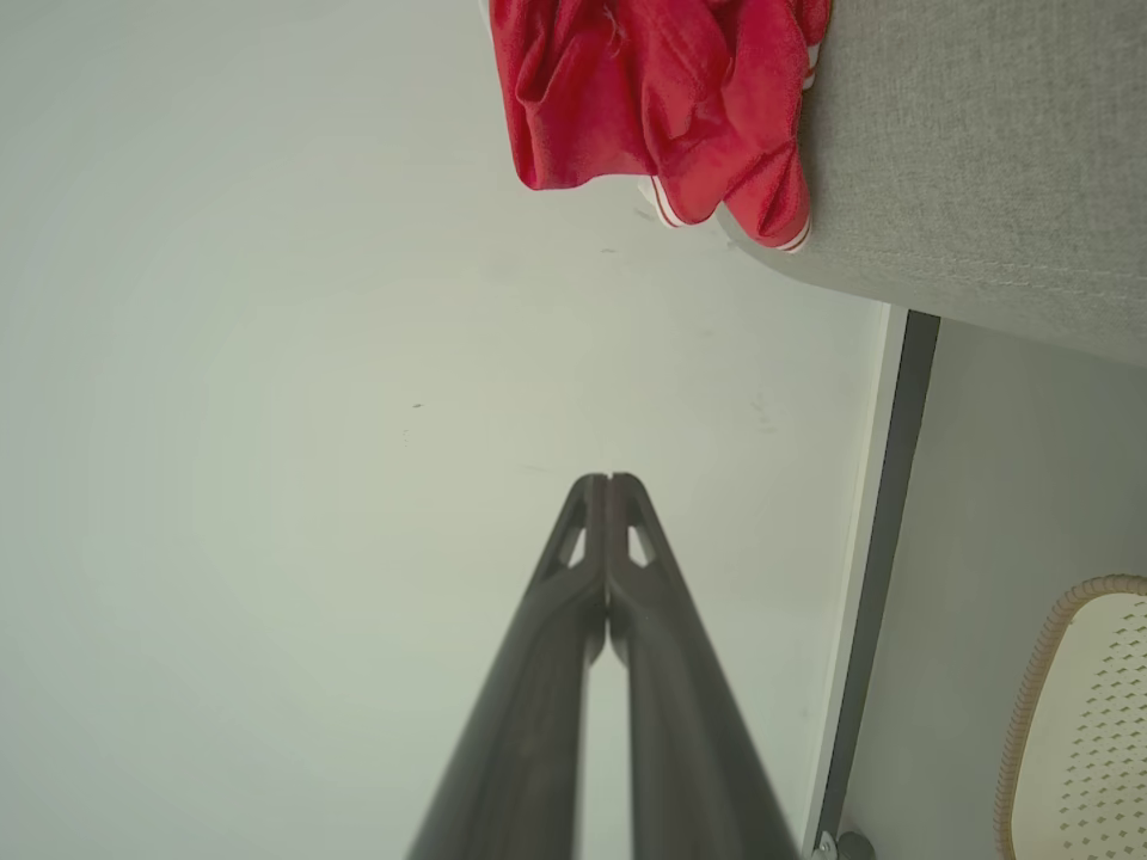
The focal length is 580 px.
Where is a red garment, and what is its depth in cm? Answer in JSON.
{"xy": [655, 85], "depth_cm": 23.1}
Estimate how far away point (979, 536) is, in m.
0.631
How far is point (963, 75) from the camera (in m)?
0.159
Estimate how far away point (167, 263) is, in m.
0.535
